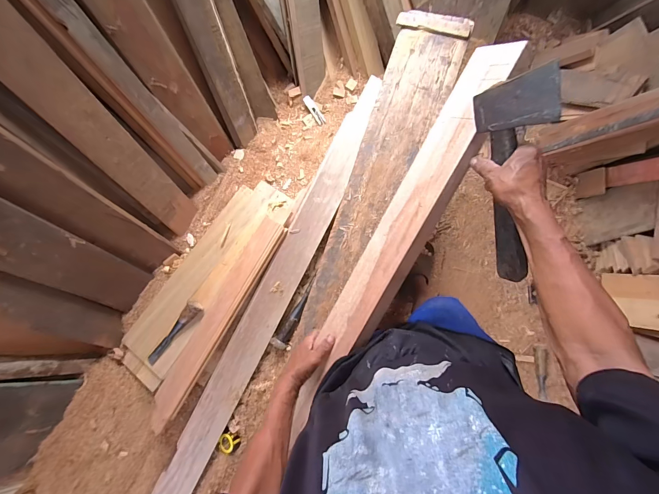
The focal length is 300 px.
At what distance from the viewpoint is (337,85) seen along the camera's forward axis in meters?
1.218

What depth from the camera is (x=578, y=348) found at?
1.165ft

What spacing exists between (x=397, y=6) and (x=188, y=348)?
139.8 cm

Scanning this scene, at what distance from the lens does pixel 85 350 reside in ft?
2.913

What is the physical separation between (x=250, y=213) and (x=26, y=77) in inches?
22.12

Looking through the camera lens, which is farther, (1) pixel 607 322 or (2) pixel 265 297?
(2) pixel 265 297

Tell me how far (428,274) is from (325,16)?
105.5 cm

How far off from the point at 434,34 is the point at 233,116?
0.660m

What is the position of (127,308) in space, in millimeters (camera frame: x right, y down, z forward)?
(-638, 194, 950)

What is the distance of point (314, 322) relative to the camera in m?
0.757

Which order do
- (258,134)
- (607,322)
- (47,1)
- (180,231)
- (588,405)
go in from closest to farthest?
(588,405)
(607,322)
(47,1)
(180,231)
(258,134)

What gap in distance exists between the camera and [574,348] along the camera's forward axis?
359 millimetres

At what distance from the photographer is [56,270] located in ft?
2.485

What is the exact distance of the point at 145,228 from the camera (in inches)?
34.90

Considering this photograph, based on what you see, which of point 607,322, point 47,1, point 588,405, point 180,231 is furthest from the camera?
point 180,231

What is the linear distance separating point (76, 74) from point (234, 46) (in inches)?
17.94

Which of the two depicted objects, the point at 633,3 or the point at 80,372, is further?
the point at 633,3

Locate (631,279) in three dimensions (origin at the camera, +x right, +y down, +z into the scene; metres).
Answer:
(1.147, 0.123, 1.141)

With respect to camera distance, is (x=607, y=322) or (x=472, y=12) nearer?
(x=607, y=322)

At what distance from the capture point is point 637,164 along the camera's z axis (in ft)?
3.673

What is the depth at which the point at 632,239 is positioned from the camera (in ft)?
3.761

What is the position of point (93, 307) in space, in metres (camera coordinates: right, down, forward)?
(-0.686, 0.176, 0.873)
